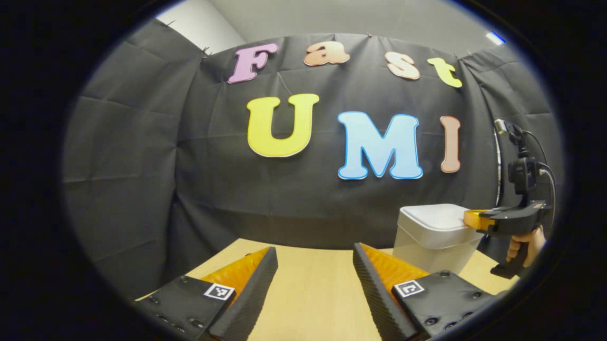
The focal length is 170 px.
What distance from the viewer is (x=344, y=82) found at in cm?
69.2

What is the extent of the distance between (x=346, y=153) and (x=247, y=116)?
20.93 inches

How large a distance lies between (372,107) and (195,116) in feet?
3.234

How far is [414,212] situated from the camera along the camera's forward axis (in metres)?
0.393

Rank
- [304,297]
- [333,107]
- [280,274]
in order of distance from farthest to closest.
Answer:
[333,107] → [280,274] → [304,297]

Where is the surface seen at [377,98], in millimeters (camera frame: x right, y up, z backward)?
(344, 390, -672)

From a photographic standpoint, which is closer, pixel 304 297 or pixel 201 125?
pixel 304 297

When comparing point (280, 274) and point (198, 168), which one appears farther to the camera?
point (198, 168)

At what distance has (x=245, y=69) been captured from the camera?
2.609 ft

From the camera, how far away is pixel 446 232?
0.236m

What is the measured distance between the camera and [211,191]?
32.17 inches

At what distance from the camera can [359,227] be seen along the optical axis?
695 mm

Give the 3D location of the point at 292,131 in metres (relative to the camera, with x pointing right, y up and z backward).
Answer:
(-0.052, 0.200, -0.745)

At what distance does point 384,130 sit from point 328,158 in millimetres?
297

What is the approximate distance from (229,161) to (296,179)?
14.12 inches

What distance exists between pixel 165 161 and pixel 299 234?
91.4 cm

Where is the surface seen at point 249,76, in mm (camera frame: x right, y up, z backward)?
(-316, 614, -795)

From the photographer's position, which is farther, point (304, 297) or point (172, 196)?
point (172, 196)

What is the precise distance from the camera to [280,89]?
0.753 metres

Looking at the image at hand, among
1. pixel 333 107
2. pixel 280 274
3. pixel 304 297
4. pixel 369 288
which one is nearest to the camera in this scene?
pixel 369 288

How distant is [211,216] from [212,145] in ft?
1.483

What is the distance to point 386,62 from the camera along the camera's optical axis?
654 millimetres

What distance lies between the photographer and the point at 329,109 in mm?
710
